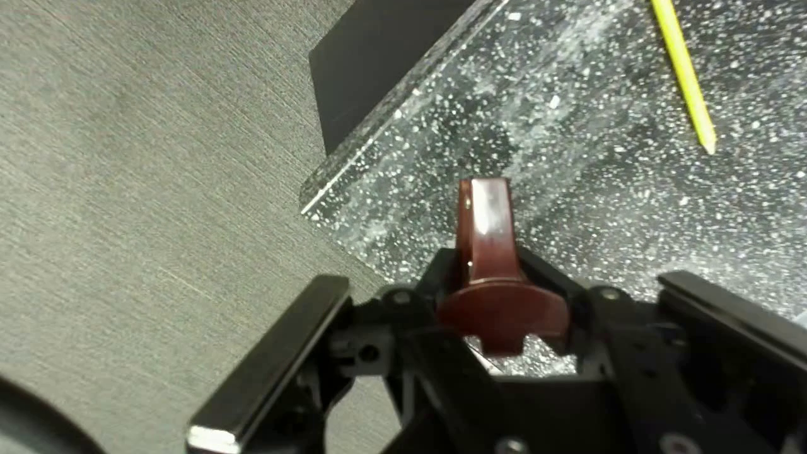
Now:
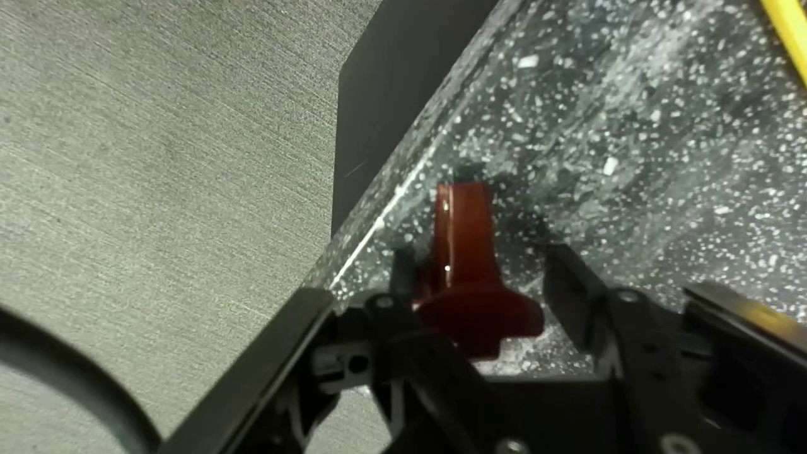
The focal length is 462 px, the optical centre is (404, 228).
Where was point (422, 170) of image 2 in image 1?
[434, 79]
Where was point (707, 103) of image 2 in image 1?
[617, 70]
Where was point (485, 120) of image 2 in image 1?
[481, 51]
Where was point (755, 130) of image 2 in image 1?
[644, 95]
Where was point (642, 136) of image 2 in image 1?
[576, 84]
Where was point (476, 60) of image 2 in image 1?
[479, 12]
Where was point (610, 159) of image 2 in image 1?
[555, 96]
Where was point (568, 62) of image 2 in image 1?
[539, 22]
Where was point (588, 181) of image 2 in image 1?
[539, 110]
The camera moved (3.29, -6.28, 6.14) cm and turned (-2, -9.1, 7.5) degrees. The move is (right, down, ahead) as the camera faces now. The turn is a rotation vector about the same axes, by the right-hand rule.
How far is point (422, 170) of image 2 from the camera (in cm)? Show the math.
Same point in image 1: (434, 79)
Lens distortion: small
With the camera's turn undone = (434, 79) rotated by (2, 9.1, -7.5) degrees = (488, 50)
Disparity in y = 50 − 170 = -120 px
Pixels from centre = 50 − 228 = -178 px
Depth = (focal length × move down − pixels from centre × move ahead) / disparity = (462 × (-6.28) − (-178) × 6.14) / (-120) = (-2901.36 − (-1092.92)) / (-120) = -1808.44 / (-120) = 15.1 cm
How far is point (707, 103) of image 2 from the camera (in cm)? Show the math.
Same point in image 1: (617, 70)
Lens distortion: small
With the camera's turn undone = (617, 70) rotated by (2, 9.1, -7.5) degrees = (691, 2)
Disparity in y = 2 − 103 = -101 px
Pixels from centre = 2 − 228 = -226 px
Depth = (focal length × move down − pixels from centre × move ahead) / disparity = (462 × (-6.28) − (-226) × 6.14) / (-101) = (-2901.36 − (-1387.64)) / (-101) = -1513.72 / (-101) = 15.0 cm
